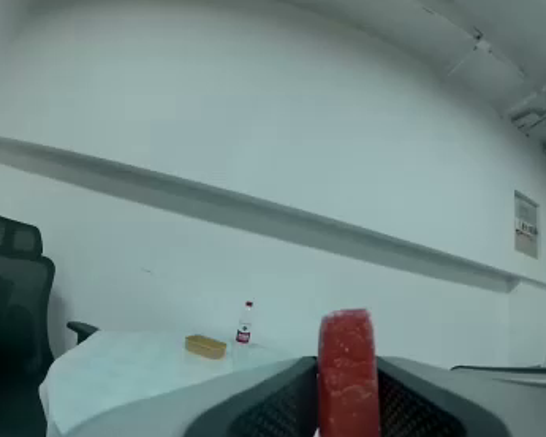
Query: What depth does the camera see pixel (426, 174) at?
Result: 1.4 m
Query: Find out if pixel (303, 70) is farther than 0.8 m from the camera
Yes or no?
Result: yes
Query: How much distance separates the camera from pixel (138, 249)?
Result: 1.3 m
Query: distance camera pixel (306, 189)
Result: 1.3 m
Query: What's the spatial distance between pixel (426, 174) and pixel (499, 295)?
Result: 1.3 m
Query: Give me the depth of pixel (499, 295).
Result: 1.4 m
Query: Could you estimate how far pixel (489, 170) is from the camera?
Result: 1.5 m
